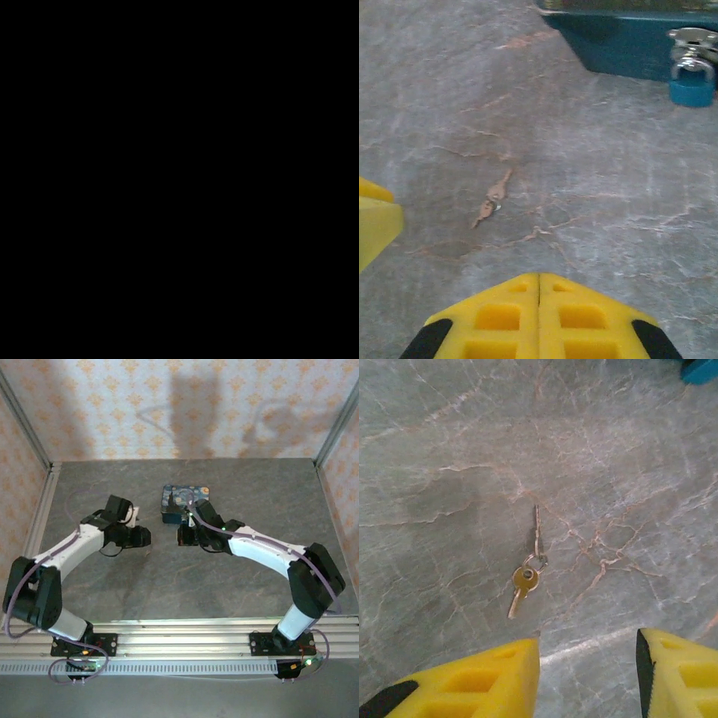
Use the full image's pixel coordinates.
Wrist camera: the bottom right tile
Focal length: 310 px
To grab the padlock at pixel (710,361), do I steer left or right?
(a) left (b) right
(b) right
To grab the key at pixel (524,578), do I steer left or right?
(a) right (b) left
(b) left
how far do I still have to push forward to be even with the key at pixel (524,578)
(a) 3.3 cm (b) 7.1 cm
(b) 7.1 cm
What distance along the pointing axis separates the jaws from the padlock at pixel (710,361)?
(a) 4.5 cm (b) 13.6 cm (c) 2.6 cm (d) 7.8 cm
(b) 13.6 cm
